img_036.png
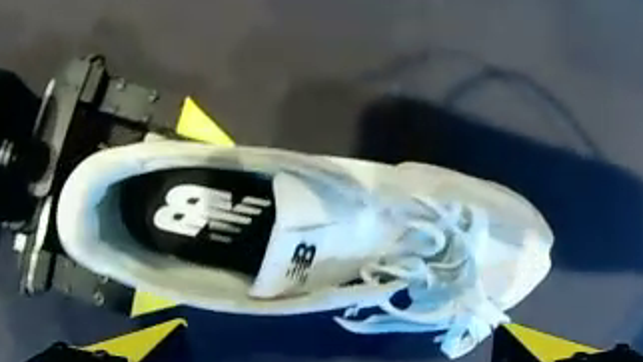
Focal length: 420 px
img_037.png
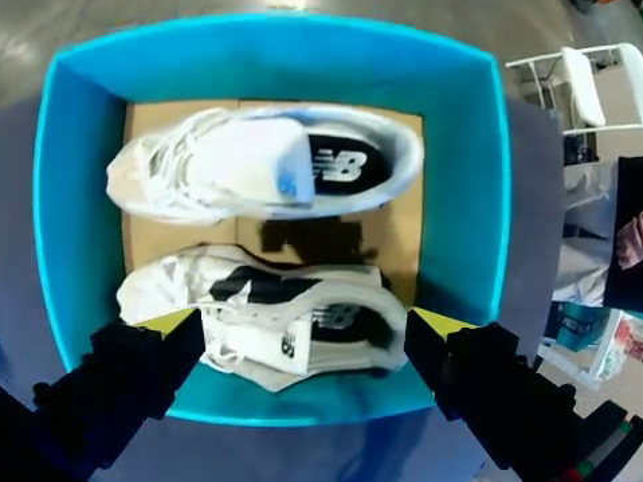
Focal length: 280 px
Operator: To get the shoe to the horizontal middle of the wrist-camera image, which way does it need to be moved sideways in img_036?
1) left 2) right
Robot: 1) left
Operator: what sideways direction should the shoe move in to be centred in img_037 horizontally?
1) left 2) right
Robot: 2) right
